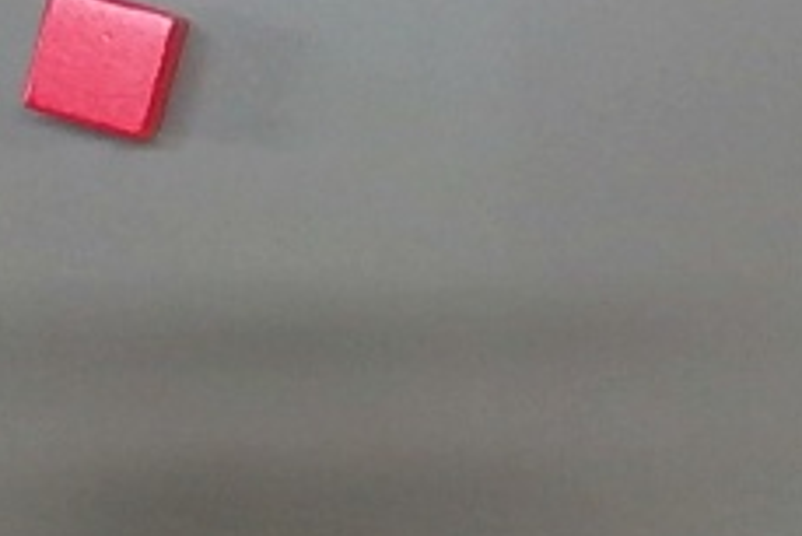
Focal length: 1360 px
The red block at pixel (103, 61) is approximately 5.2cm in width.
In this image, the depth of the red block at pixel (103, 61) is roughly 51.6cm.
